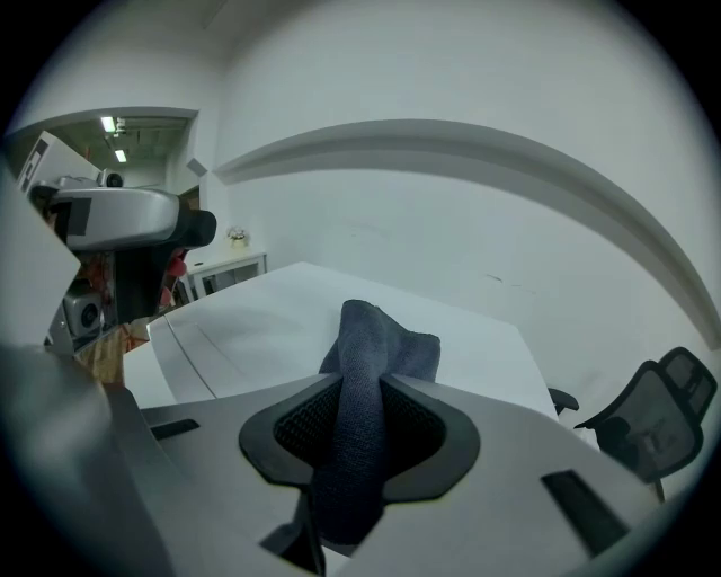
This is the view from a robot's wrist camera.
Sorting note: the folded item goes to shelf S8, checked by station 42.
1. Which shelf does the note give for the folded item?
The note says the folded item goes to shelf S8.
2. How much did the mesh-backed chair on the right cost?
The photo can't tell us what the chair cost.
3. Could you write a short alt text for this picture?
A robot gripper holds a dark cloth over a white table in a white-walled room.
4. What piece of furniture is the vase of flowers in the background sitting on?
A small white table
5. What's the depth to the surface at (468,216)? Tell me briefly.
Estimated at 56.0 centimeters.
